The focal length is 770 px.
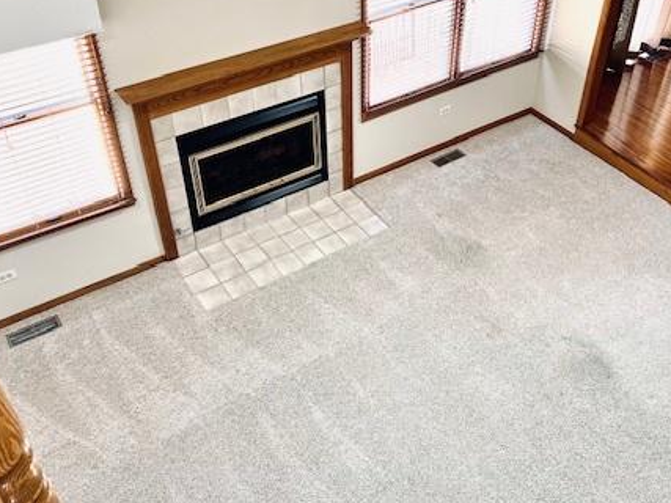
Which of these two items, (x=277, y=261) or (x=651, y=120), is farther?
(x=651, y=120)

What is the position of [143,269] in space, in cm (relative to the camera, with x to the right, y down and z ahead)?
(-136, 12, 560)

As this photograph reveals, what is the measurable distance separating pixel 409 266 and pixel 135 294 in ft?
6.30

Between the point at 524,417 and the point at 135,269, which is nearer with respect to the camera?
the point at 524,417

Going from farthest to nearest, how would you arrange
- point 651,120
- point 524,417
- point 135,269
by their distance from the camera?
point 651,120, point 135,269, point 524,417

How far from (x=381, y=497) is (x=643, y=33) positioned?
5.37 meters

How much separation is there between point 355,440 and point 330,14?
111 inches

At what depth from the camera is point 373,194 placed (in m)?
6.21

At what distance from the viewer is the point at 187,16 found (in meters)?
4.68

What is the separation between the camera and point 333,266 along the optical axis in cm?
561

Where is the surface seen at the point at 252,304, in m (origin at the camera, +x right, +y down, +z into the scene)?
(-0.57, 0.36, 5.36)

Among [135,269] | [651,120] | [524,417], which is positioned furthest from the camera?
[651,120]

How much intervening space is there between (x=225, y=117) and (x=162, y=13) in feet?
2.84

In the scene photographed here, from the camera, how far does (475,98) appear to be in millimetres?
6504

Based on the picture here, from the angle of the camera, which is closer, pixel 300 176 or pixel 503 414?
pixel 503 414

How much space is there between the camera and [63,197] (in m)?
5.01

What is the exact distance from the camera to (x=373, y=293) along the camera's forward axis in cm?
539

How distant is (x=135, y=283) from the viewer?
5521mm

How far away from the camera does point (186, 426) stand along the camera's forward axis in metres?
4.65

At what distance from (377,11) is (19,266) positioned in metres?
2.98

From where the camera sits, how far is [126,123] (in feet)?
16.0

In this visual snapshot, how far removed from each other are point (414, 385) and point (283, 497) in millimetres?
1044

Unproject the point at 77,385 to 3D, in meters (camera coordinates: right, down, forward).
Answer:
(-1.57, 0.81, 4.87)
